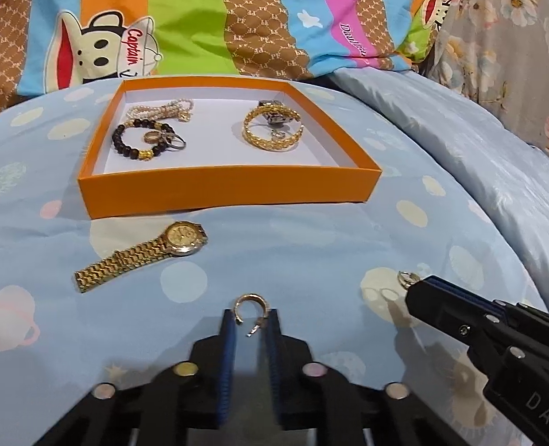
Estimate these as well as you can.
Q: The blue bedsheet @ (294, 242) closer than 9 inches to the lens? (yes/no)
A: Yes.
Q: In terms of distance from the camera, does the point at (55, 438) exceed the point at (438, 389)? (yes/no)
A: No.
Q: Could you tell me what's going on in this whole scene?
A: A black gripper is reaching over a light blue patterned sheet toward a small open ring-shaped piece of jewellery. Around it are a gold watch and an orange-rimmed tray holding bracelets and other jewellery. Colourful cartoon-print fabric and a floral cloth fill the background.
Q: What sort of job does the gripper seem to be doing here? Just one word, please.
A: Tidying
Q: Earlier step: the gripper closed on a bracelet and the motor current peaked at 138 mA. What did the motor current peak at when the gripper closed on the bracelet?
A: The motor current peaked at 138 mA.
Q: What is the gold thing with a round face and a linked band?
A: It is a wristwatch.
